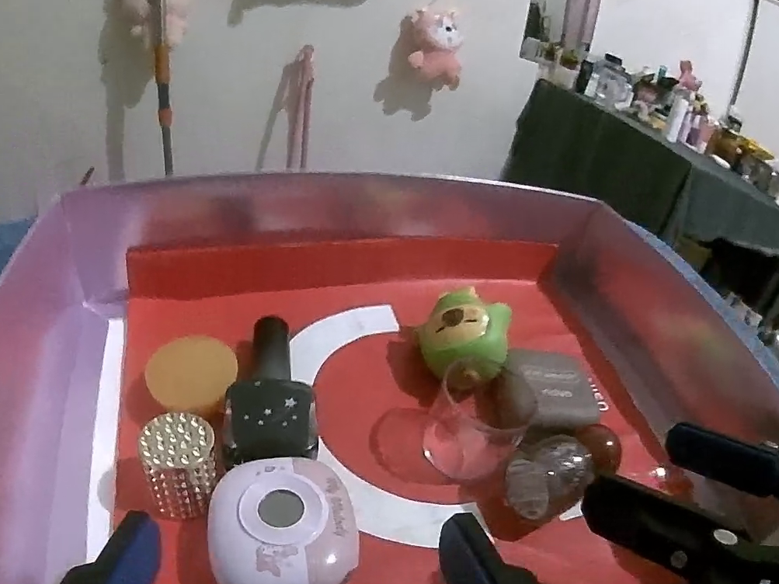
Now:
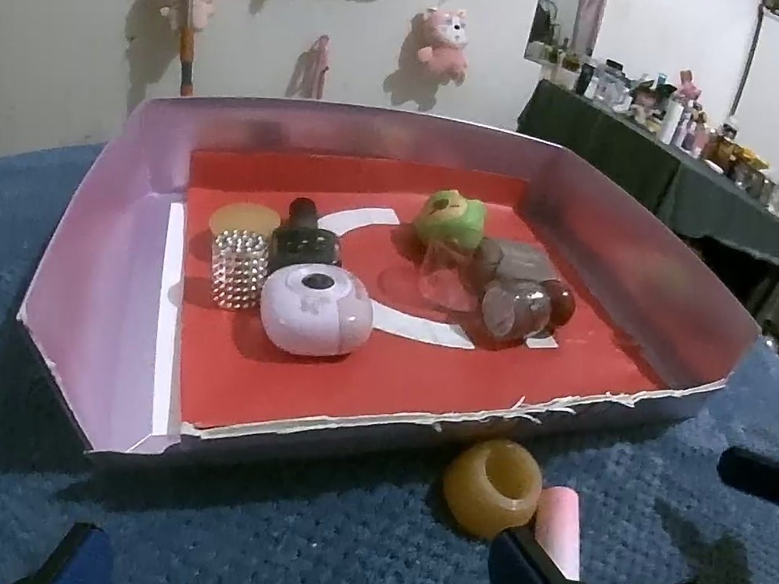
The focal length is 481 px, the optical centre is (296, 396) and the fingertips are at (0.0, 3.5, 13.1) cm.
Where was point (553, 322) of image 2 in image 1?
[594, 479]
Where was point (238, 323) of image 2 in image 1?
[184, 543]
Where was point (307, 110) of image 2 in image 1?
[277, 183]
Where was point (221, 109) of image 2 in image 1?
[166, 192]
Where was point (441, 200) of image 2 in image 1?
[453, 310]
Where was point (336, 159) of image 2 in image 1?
[316, 246]
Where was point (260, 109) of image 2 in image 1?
[216, 188]
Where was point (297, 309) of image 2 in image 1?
[251, 567]
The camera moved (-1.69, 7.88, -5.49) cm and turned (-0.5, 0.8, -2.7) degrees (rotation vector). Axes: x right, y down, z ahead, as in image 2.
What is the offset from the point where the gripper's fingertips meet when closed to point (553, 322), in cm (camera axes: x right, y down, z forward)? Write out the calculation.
Same point in image 1: (594, 479)
Lens distortion: too large to triangulate
Estimated depth ≈ 22.6 cm
Right of the camera ≈ 13.6 cm
Down from the camera ≈ -3.9 cm
Offset = (right, down, depth) - fingertips = (13.6, -3.9, 22.6) - (0.0, 3.5, 13.1) = (13.6, -7.4, 9.5) cm
Between the fingers? no
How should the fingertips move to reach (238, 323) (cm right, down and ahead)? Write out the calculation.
Same point in image 1: (184, 543)
Lens distortion: small
Corrected for the turn = (184, 543) rotated by (0.5, -0.8, 2.7) degrees = (170, 533)
Disparity in y = 533 - 323 = 210 px
Pixels from centre = 533 - 396 = 137 px
Depth = (focal length * move down - pixels from centre * move ahead) / disparity = (481 * 7.88 - 137 * (-5.49)) / 210 = (3790.28 - (-752.13)) / 210 = 4542.41 / 210 = 21.6 cm
Right of the camera = (x - centre x) * depth / focal length = (238 - 296) * 21.6 / 481 = -2.6 cm
Down from the camera = (y - centre y) * depth / focal length = (323 - 396) * 21.6 / 481 = -3.3 cm
Offset = (right, down, depth) - fingertips = (-2.6, -3.3, 21.6) - (0.0, 3.5, 13.1) = (-2.6, -6.8, 8.5) cm
Between the fingers? no
